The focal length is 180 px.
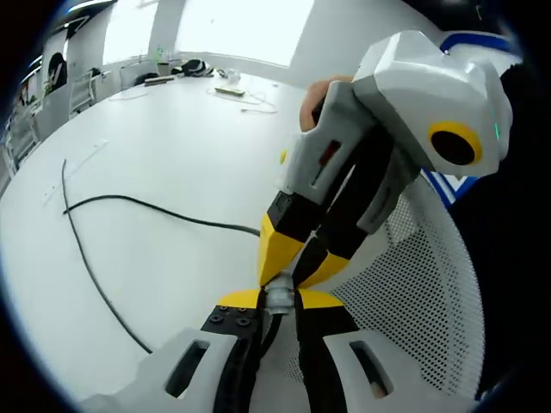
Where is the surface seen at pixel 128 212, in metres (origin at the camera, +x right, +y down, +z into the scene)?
(-0.275, 0.009, 0.251)

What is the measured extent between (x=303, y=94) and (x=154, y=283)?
62.83 inches

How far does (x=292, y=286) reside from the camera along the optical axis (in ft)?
0.37

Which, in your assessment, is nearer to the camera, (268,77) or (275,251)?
(275,251)

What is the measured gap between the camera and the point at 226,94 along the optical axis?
80.0 cm

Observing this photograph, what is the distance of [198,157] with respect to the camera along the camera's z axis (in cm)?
40.0

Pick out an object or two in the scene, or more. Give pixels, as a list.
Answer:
- small grey cable gland (277, 292)

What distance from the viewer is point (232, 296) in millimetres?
92

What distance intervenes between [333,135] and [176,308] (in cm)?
26.1

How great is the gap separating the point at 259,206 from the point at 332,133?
282 millimetres

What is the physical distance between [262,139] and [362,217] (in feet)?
1.63

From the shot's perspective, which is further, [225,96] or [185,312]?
[225,96]

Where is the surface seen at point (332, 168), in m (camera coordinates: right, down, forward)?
(0.027, -0.020, 0.088)

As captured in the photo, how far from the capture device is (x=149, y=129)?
428mm

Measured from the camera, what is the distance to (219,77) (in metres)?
1.09

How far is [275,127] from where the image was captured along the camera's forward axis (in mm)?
632

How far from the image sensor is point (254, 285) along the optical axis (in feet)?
0.82

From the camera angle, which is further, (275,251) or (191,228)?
(191,228)
